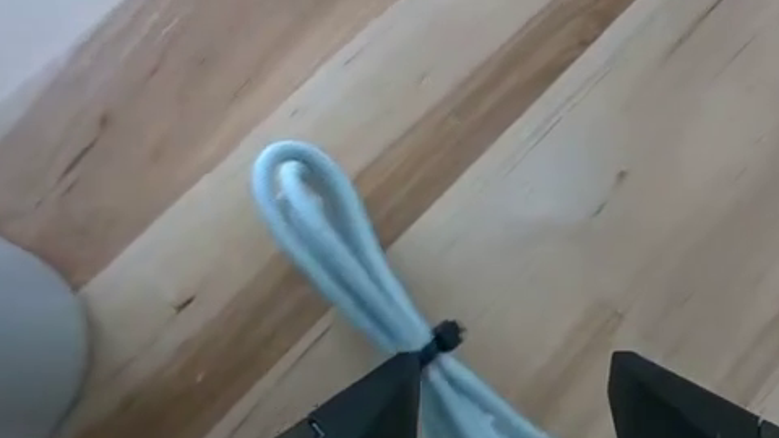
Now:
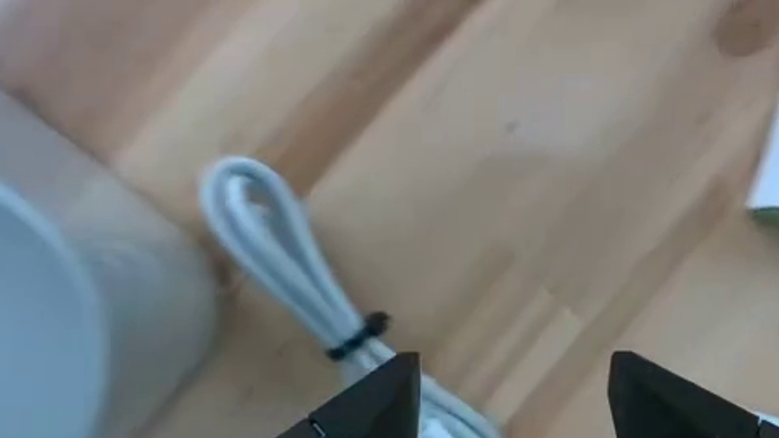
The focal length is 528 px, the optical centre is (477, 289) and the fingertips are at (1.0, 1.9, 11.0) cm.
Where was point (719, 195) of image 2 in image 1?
out of view
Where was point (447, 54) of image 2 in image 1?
[559, 90]
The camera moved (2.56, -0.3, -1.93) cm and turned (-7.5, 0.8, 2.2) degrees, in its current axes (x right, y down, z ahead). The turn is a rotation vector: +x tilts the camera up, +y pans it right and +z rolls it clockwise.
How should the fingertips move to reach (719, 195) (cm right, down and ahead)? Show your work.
Match in image 1: out of view, so can't triangulate
Estimated depth ≈ 16.8 cm
Right of the camera = (x - centre x) * depth / focal length = (719 - 477) * 16.8 / 528 = 7.7 cm
Down from the camera = (y - centre y) * depth / focal length = (195 - 289) * 16.8 / 528 = -3.0 cm
From the fingertips = (right, down, depth) - fingertips = (7.7, -3.0, 16.8) - (1.0, 1.9, 11.0) = (6.7, -4.9, 5.8) cm
Would the fingertips close on that exact spot? no
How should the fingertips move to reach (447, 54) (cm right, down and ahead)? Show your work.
Match in image 1: (559, 90)
Lens distortion: small
Without the rotation = (559, 90) rotated by (7.5, -0.8, -2.2) degrees = (547, 4)
Shift in x = 547 - 447 = 100 px
Pixels from centre = 547 - 477 = 70 px
Depth = (focal length * move right - pixels from centre * move ahead) / shift = (528 * 2.56 - 70 * (-1.93)) / 100 = (1351.68 - (-135.1)) / 100 = 1486.78 / 100 = 14.9 cm
Right of the camera = (x - centre x) * depth / focal length = (447 - 477) * 14.9 / 528 = -0.8 cm
Down from the camera = (y - centre y) * depth / focal length = (54 - 289) * 14.9 / 528 = -6.6 cm
From the fingertips = (right, down, depth) - fingertips = (-0.8, -6.6, 14.9) - (1.0, 1.9, 11.0) = (-1.8, -8.5, 3.9) cm
Would the fingertips close on that exact spot? no
